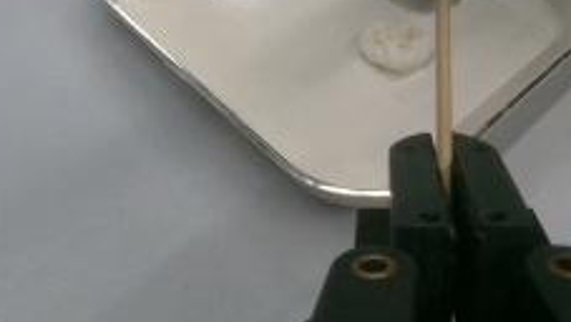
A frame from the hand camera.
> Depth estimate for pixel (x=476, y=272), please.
Pixel (x=476, y=272) sits about 2.9 in away.
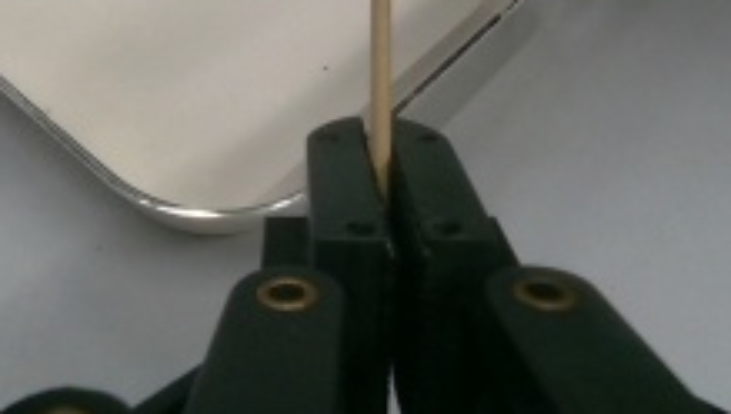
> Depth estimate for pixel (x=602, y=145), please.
Pixel (x=602, y=145) sits about 7.7 in away.
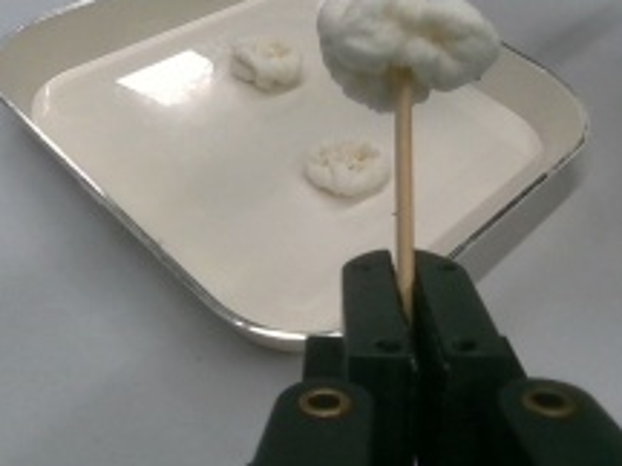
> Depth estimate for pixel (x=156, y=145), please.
Pixel (x=156, y=145) sits about 7.9 in away.
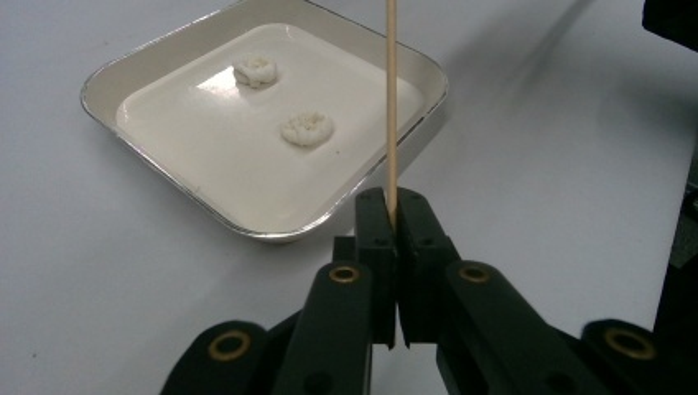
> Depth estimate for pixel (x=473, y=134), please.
Pixel (x=473, y=134) sits about 8.0 in away.
